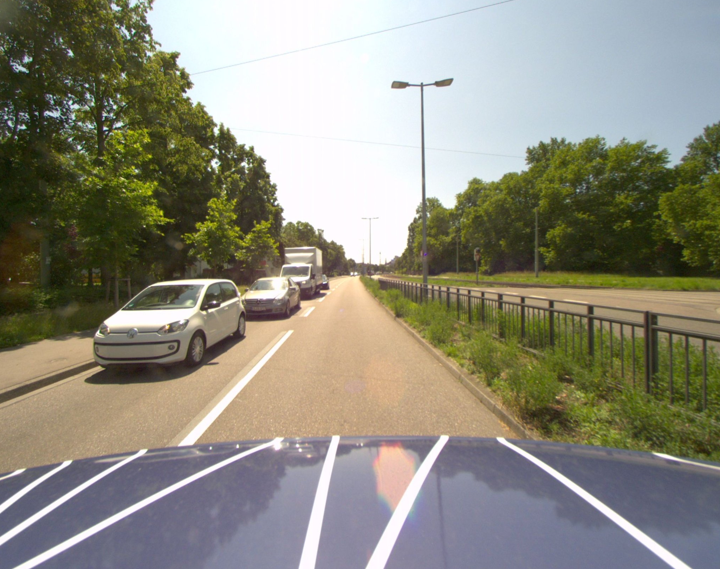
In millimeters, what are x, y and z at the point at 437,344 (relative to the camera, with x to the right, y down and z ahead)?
(1404, 1115, 6148)

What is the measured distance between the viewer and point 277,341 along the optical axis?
776cm

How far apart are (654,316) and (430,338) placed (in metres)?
10.3

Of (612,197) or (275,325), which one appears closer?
(275,325)

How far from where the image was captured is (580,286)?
1120 inches

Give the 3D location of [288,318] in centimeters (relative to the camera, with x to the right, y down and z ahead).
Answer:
(-257, 118, 1108)

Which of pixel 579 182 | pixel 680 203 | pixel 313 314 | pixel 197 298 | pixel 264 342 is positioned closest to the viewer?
pixel 197 298

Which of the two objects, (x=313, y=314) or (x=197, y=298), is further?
(x=313, y=314)

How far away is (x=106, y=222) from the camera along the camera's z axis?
32.9 feet

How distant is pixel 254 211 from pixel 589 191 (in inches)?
2125

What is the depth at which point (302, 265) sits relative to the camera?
20.5 m

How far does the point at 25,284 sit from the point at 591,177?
76553mm

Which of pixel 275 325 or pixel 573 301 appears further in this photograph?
pixel 573 301

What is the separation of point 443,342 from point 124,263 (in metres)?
11.0

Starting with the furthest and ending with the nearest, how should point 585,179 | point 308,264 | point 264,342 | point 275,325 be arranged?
point 585,179, point 308,264, point 275,325, point 264,342

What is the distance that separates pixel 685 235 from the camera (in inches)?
1539

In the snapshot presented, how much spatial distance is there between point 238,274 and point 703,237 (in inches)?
1903

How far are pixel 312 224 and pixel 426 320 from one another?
6047cm

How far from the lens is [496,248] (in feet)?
223

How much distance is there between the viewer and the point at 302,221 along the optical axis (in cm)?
6394

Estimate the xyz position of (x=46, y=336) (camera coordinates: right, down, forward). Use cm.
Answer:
(-747, 123, 709)

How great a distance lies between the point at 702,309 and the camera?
43.7 ft

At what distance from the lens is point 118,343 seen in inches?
185
